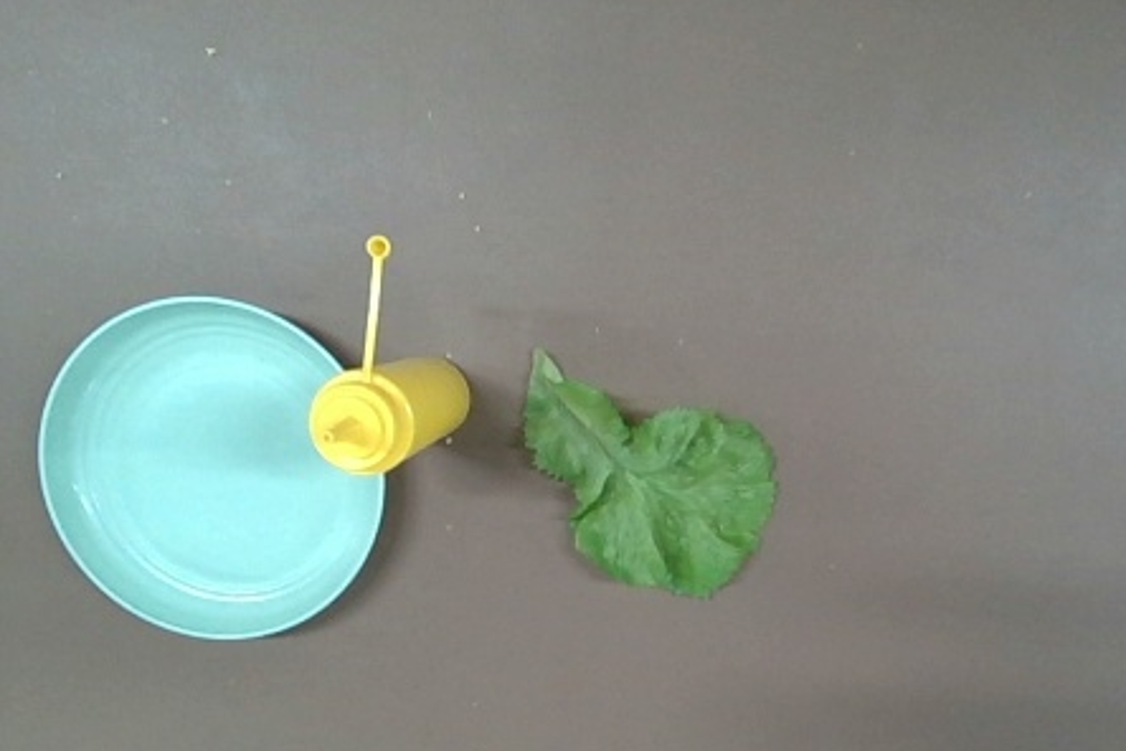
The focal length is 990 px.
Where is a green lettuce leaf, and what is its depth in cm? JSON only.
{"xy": [675, 488], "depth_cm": 57.6}
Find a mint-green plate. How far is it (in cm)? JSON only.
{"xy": [196, 501], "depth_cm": 58.2}
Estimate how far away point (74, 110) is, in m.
0.543
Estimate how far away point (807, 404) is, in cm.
57.5
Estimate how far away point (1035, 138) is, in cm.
54.4
